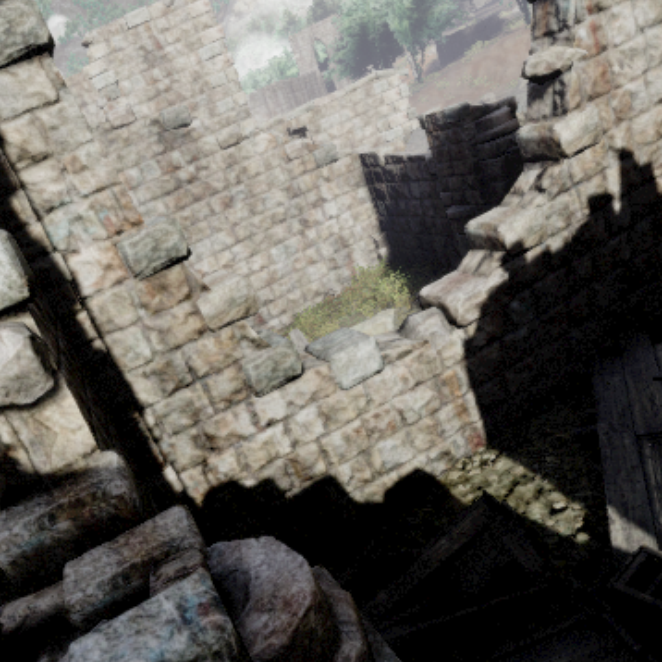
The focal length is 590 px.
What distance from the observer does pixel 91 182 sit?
5.99m

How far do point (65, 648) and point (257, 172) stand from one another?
1504 centimetres

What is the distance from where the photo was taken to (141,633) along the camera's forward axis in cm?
155

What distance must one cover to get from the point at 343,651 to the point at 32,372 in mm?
2173

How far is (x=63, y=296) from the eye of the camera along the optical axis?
5.76 m

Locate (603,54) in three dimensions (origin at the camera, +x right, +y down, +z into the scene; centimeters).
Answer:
(341, -354, 855)

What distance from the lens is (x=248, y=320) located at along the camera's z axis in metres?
16.7

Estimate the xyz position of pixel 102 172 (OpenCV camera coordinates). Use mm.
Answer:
(-2421, -1660, 6023)

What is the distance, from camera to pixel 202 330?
674 centimetres

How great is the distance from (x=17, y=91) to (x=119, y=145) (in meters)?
9.43

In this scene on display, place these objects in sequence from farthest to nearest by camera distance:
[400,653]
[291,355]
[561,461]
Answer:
[561,461] → [291,355] → [400,653]

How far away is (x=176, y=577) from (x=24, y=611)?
86 cm

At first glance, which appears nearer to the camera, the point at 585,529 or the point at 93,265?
the point at 93,265

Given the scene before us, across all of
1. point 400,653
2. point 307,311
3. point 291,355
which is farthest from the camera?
point 307,311

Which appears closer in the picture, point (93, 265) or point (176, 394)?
point (93, 265)

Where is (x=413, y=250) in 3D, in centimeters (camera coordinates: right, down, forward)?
(212, -218, 1707)

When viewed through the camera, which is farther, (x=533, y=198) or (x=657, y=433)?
(x=533, y=198)

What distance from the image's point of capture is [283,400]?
24.0ft

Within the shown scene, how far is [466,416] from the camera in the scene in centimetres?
862

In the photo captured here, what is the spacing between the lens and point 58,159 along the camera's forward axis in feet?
19.1

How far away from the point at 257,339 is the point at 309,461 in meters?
1.79

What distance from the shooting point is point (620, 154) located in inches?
354

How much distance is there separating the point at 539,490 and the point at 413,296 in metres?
7.73
